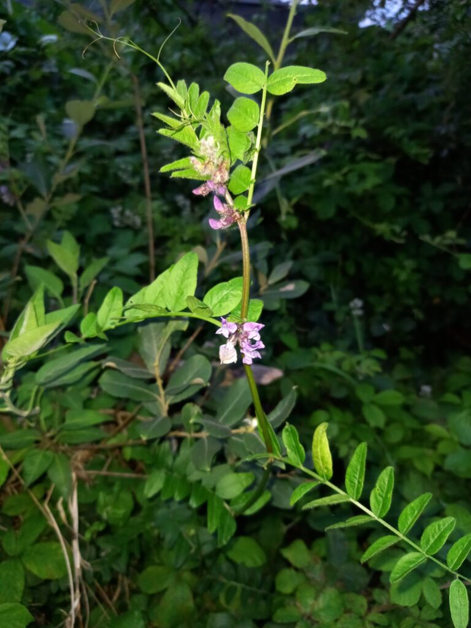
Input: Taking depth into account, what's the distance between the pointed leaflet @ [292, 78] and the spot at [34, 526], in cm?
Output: ~23.6cm
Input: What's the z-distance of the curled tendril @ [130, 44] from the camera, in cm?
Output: ~28.1cm
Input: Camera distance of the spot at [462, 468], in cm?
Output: ~38.7cm
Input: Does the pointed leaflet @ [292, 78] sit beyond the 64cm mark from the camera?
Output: nope
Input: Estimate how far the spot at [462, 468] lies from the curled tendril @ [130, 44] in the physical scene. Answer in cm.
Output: ~25.8cm
